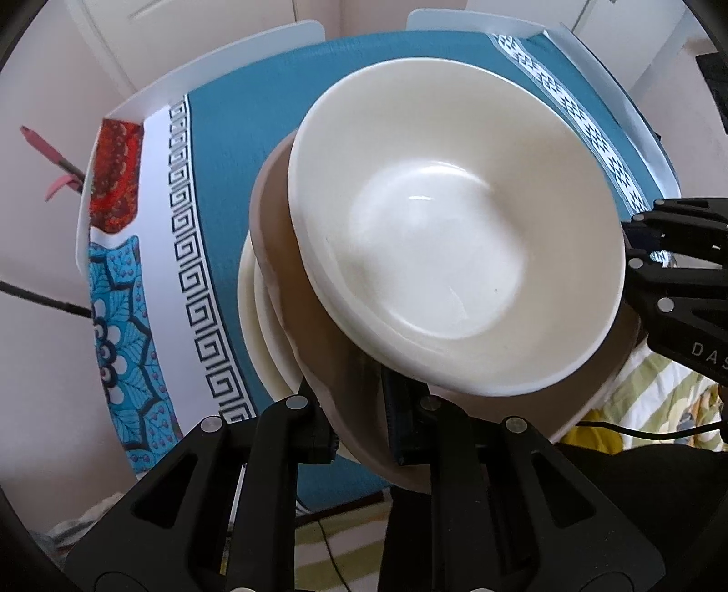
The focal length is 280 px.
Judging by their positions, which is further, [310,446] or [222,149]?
[222,149]

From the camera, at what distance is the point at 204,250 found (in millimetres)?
163

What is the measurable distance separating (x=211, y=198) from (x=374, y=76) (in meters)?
0.144

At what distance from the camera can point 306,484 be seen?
0.131m

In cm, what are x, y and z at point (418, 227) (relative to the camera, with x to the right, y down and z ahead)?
(2.6, -2.7, 12.3)

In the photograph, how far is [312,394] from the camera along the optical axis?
0.270 ft

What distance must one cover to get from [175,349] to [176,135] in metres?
0.197

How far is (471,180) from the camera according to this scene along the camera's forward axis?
0.122 m

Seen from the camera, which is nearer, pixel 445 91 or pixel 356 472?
pixel 445 91

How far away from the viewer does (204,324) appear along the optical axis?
0.494 feet

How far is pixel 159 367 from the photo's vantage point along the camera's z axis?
0.145 m

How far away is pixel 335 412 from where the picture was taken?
2.98 inches

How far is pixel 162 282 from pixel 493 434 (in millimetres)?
202

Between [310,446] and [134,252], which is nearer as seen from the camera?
[310,446]

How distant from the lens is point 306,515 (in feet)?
0.419

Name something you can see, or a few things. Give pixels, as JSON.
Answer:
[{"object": "brown wavy-edged plate", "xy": [314, 346]}]

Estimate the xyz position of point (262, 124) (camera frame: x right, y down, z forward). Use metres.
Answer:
(-0.083, -0.137, 0.194)

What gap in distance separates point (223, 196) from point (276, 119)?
0.084 meters
